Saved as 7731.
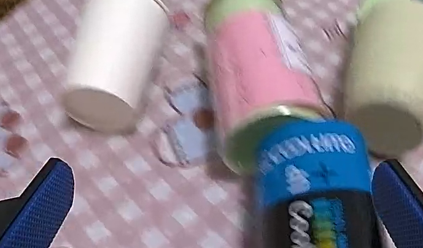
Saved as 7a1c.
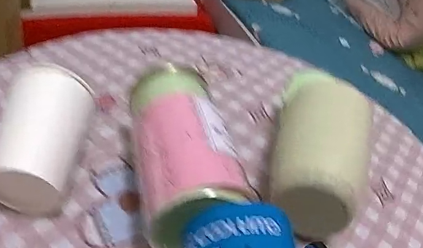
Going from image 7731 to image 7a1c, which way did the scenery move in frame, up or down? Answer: down
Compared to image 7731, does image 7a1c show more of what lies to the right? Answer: yes
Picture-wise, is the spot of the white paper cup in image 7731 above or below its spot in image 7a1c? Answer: above
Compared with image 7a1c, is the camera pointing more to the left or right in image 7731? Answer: left
